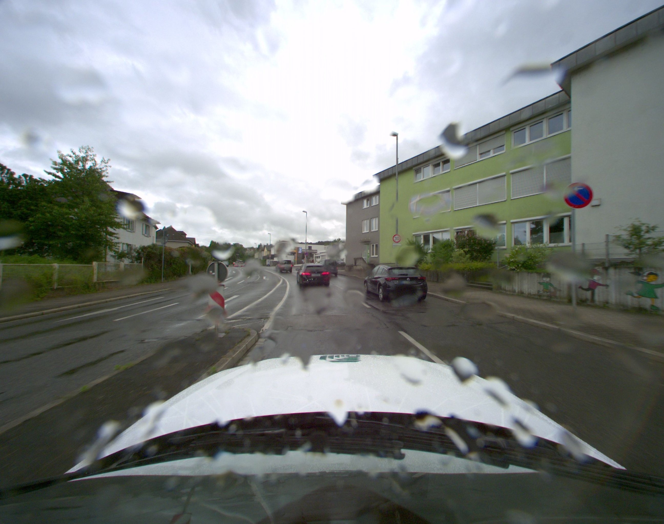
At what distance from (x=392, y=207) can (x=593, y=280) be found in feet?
61.6

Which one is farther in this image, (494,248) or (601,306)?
(494,248)

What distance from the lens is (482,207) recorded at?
58.2 ft

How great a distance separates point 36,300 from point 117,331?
773 centimetres

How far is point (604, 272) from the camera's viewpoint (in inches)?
285

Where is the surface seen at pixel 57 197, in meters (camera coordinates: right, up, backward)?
(-17.10, 3.79, -15.21)

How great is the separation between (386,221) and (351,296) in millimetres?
16141

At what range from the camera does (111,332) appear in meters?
5.91

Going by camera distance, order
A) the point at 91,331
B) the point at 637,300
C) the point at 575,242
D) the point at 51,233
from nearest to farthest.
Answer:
1. the point at 91,331
2. the point at 637,300
3. the point at 575,242
4. the point at 51,233

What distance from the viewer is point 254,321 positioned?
16.3 ft

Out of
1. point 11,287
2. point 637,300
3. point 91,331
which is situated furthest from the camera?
point 11,287

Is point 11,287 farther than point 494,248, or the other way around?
point 494,248

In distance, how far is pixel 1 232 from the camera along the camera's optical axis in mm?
12486

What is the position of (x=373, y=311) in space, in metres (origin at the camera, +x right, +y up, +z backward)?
(1.12, -1.53, -7.53)

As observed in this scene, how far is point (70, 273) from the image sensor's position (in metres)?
11.8

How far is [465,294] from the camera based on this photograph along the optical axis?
1045 cm

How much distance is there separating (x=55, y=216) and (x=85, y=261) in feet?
9.61

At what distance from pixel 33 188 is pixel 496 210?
28.5 m

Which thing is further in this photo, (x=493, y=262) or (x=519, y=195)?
(x=493, y=262)

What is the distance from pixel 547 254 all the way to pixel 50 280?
23.7m

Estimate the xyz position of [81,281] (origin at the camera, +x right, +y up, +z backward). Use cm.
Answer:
(-1251, -102, -1217)

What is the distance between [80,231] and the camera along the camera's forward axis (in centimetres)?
1402

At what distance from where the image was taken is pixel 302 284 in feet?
47.4
